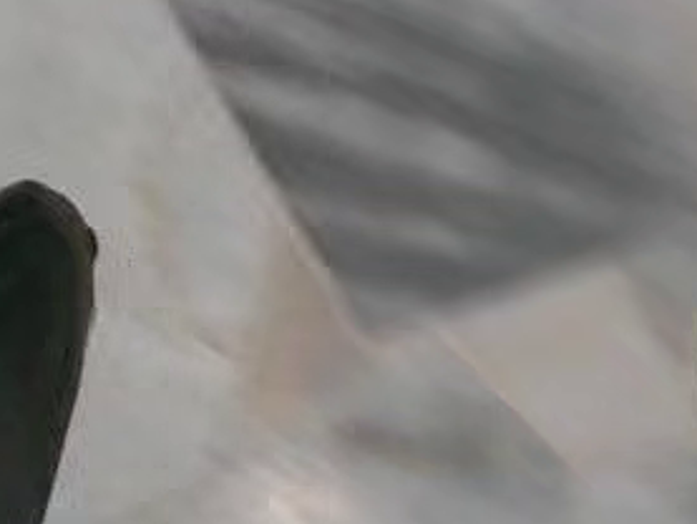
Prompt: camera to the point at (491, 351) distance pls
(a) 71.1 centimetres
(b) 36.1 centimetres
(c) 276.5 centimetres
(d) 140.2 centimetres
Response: a

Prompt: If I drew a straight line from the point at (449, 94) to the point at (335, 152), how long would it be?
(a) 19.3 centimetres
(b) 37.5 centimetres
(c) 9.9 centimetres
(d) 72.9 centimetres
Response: c

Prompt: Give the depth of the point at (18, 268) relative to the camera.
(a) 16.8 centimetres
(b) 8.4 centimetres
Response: b

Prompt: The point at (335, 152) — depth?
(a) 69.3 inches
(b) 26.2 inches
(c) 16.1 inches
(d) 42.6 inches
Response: b

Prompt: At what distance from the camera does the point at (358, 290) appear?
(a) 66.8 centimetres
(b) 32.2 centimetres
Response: a

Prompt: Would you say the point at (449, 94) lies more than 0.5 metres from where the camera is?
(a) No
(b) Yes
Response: b

